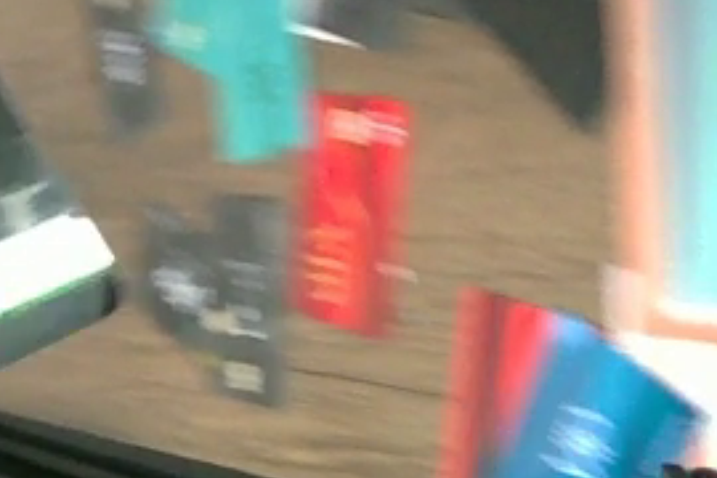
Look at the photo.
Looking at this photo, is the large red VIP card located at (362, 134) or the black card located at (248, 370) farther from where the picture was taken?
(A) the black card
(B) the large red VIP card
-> A
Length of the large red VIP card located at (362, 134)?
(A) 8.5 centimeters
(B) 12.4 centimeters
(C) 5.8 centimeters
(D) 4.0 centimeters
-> A
